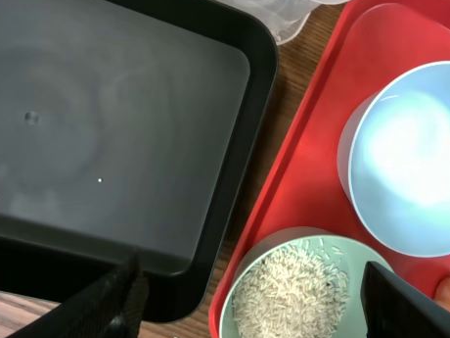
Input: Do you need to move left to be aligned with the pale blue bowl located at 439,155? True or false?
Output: False
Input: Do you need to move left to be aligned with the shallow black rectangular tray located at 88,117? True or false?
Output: True
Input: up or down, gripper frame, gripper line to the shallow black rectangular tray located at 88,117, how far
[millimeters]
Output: up: 10
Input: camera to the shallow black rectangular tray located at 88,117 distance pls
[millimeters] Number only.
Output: 206
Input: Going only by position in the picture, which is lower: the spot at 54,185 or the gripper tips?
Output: The gripper tips
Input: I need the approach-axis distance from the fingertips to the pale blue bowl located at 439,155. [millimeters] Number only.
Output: 148
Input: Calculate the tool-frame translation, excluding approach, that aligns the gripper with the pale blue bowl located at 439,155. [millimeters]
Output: right: 142, then down: 26
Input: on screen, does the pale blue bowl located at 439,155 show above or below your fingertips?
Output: Above
